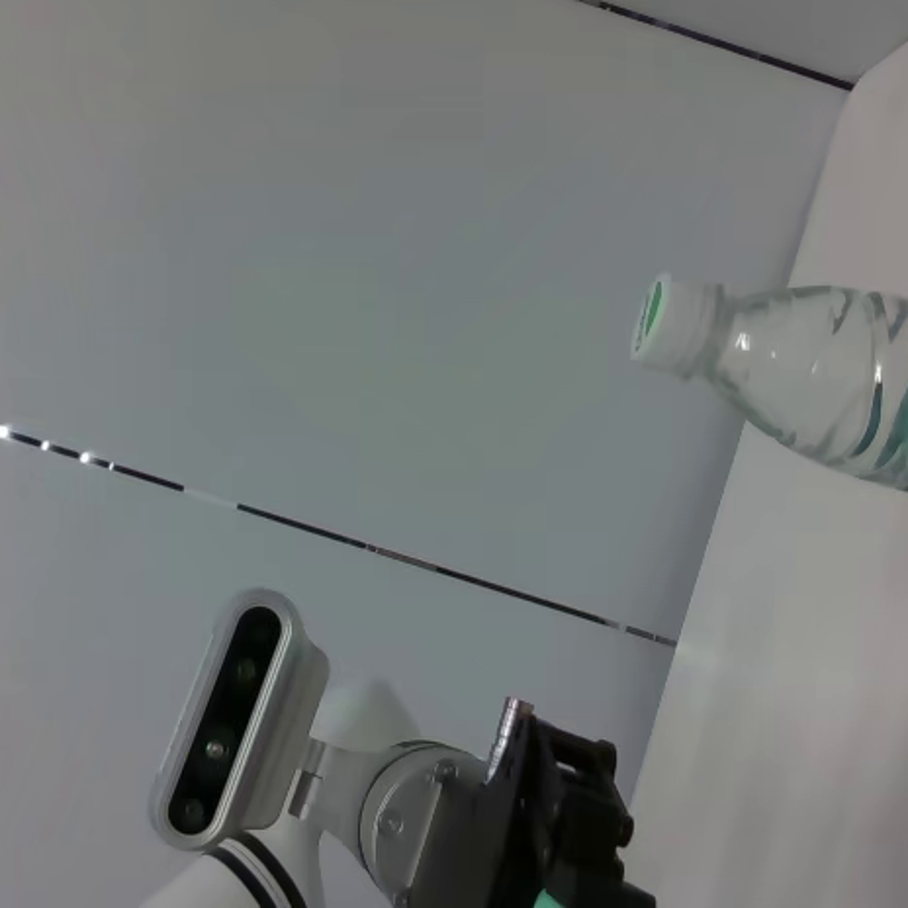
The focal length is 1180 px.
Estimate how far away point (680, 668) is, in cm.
78.4
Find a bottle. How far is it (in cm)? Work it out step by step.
Location: (863, 380)
Opposite edges: (800, 453), (846, 291)
Size in the image = sqrt((846 - 800)^2 + (453 - 291)^2) = 168 px
Physical size: about 5.4 cm
Distance from the camera = focal length * physical size / size in the image = 1180 * 5.4 / 168 = 37.9 cm
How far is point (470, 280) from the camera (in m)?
0.820
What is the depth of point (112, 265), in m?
0.813
